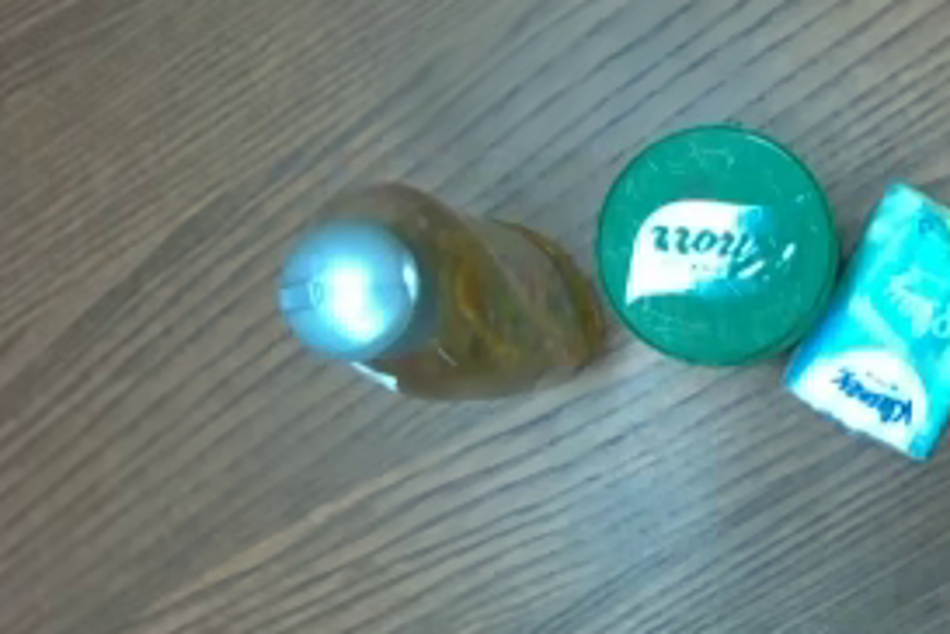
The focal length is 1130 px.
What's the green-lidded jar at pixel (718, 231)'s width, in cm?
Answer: 6.3 cm
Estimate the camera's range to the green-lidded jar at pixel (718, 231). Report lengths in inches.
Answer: 11.7 in
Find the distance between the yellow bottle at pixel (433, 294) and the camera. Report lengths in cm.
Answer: 24.0 cm
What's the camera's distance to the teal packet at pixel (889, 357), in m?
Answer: 0.347 m
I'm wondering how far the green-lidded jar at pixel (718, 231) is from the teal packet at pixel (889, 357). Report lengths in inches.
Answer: 3.3 in
